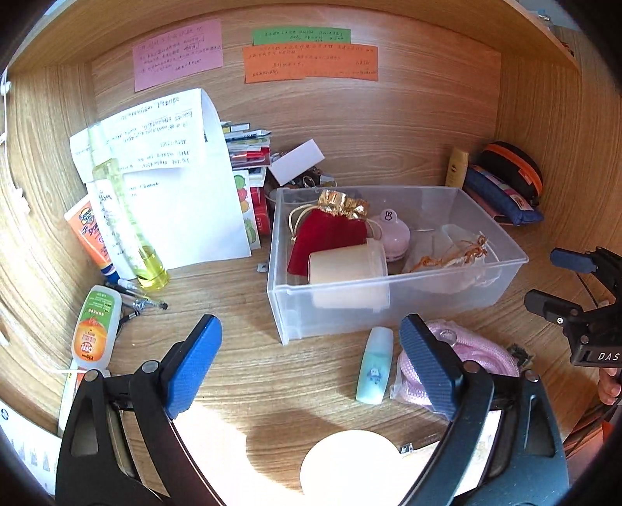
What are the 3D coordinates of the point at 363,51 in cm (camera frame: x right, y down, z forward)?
(8.1, -31.3, 27.0)

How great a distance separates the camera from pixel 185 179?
0.23 metres

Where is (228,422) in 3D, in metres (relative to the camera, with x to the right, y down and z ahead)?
(-0.067, 0.137, 0.149)

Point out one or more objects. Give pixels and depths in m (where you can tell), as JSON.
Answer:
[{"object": "clear plastic bin", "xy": [389, 311]}, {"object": "cream jar", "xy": [346, 265], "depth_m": 0.198}, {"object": "white drawstring pouch", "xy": [451, 257], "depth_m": 0.214}, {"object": "yellow spray bottle", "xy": [128, 218], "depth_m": 0.205}, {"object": "red velvet pouch", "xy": [327, 234], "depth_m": 0.233}, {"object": "pink mesh pouch", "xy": [482, 350]}]

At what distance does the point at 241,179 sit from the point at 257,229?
0.07 m

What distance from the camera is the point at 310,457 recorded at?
0.353 ft

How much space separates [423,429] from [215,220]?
0.984ft

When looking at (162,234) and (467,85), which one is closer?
(162,234)

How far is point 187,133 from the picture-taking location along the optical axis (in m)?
0.16

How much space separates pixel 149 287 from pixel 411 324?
0.30m

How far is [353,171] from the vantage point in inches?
15.80

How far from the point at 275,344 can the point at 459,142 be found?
0.50m

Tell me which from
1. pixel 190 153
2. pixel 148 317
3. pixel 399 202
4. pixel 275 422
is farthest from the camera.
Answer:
pixel 399 202

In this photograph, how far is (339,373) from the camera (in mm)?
185

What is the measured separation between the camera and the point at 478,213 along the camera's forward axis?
0.25 m

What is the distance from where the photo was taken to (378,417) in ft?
0.49

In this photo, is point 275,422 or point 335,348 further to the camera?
point 335,348

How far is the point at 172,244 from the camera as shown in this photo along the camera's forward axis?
0.898ft
